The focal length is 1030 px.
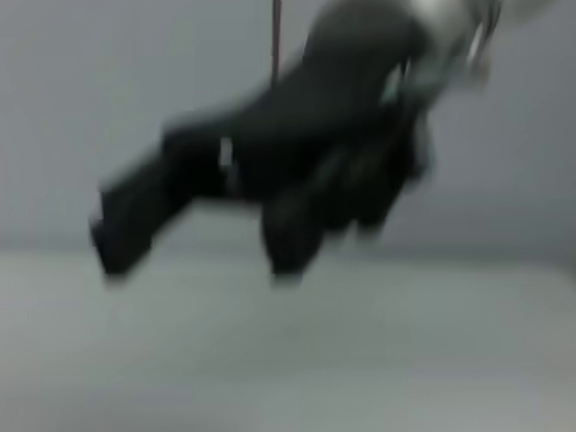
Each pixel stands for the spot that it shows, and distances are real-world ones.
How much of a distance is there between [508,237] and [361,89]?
0.479 m

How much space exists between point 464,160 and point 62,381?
1.186 feet

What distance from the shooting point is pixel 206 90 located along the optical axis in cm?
77.6

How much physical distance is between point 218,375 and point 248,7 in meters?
0.293

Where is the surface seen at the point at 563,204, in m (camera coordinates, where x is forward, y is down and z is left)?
(0.805, -0.008, -0.204)

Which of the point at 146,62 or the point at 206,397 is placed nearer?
the point at 206,397

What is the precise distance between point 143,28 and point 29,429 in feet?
1.124

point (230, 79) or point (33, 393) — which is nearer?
point (33, 393)

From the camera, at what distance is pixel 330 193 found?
0.336m

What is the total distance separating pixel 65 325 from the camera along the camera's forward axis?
0.659 meters

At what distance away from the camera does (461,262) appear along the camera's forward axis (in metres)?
0.798

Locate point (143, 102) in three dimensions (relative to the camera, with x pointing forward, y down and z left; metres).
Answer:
(0.778, -0.086, 0.109)

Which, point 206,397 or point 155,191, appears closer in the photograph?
point 155,191

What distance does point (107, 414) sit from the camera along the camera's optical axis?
0.549 m

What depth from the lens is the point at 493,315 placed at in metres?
0.700

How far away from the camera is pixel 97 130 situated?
783 mm

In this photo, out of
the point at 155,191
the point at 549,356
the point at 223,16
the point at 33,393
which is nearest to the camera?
the point at 155,191

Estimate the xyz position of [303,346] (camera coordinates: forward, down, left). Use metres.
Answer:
(0.641, 0.081, -0.010)

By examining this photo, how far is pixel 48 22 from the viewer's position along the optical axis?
75.8 cm

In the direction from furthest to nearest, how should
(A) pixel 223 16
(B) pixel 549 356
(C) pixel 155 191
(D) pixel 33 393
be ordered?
(A) pixel 223 16 → (B) pixel 549 356 → (D) pixel 33 393 → (C) pixel 155 191

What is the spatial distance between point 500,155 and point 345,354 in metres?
0.238

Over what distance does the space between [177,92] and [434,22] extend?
1.343 ft

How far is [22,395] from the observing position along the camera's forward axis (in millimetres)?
565
